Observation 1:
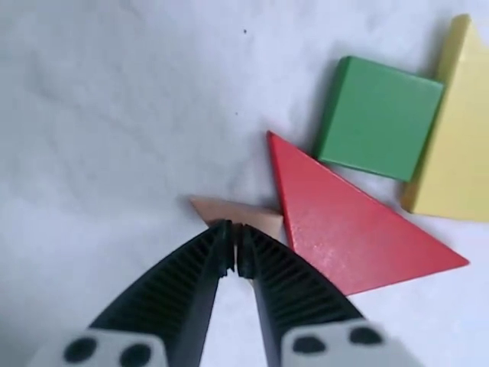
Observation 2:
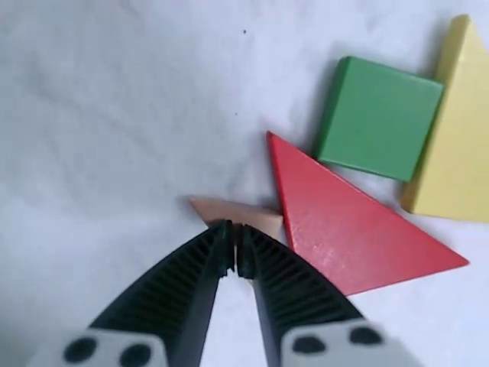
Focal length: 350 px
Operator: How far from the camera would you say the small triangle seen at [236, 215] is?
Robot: 0.125 metres
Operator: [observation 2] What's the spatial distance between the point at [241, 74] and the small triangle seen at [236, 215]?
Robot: 0.049 metres
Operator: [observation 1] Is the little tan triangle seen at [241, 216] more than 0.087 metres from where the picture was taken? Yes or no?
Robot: yes
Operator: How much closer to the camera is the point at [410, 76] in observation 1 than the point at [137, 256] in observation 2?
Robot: 0.020 metres
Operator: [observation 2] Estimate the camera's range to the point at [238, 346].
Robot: 0.147 metres
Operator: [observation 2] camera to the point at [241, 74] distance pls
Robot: 0.118 metres
